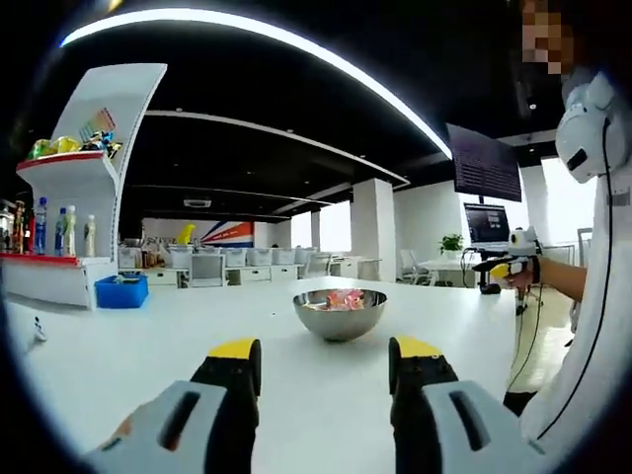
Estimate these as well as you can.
Ranking the spot at (356,212) and the spot at (270,251) by depth, the farther comes out as the spot at (356,212).
The spot at (369,218) appears at a camera distance of four hundred fifty-eight centimetres.
Checking the spot at (394,254) against the steel bowl near (339,314), the farther from the camera turns out to be the spot at (394,254).
